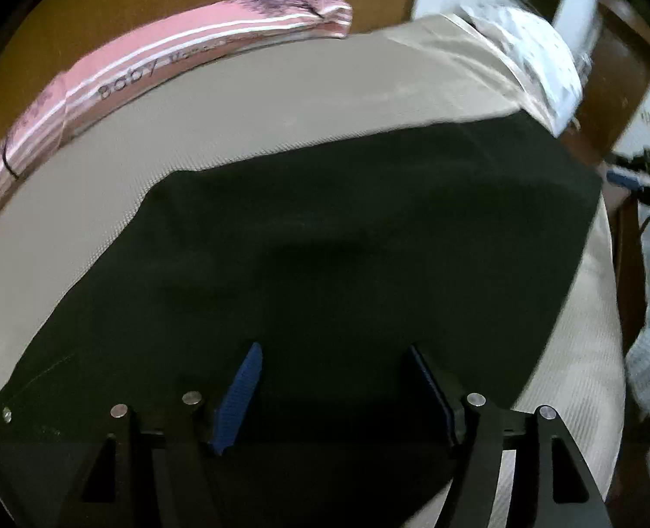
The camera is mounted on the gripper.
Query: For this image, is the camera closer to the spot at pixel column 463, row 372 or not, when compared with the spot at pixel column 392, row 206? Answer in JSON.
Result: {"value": true}
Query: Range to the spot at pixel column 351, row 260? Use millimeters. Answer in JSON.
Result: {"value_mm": 141}
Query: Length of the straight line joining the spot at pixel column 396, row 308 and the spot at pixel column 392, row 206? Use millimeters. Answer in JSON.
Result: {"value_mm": 64}
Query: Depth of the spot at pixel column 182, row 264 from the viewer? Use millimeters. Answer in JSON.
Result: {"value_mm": 132}
